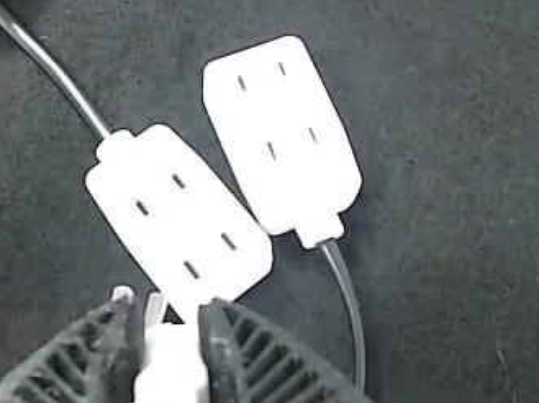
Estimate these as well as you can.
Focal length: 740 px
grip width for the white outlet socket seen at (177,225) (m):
0.03
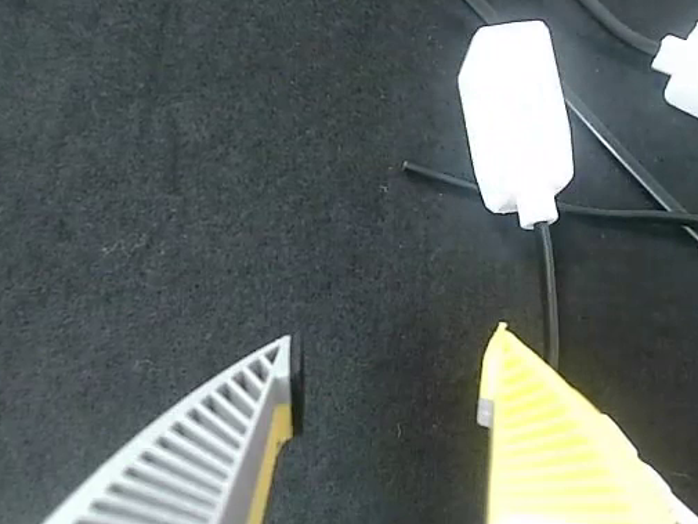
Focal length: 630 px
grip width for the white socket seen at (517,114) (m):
0.03
